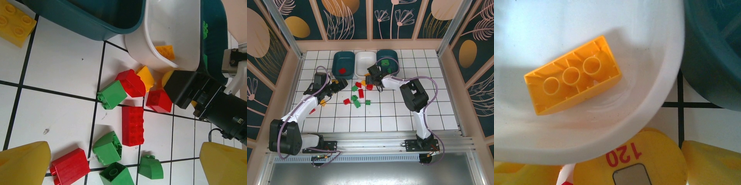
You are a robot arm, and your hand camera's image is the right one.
Q: How much does the orange lego at 573,81 measure along its longest side?
A. 63mm
B. 103mm
A: A.
Q: What's the orange lego at 573,81's width?
A. 34mm
B. 17mm
C. 8mm
D. 71mm
A: A.
Q: how far away is the orange lego at 573,81 from the camera in this shot
A. 106mm
B. 56mm
C. 378mm
D. 200mm
A: A.
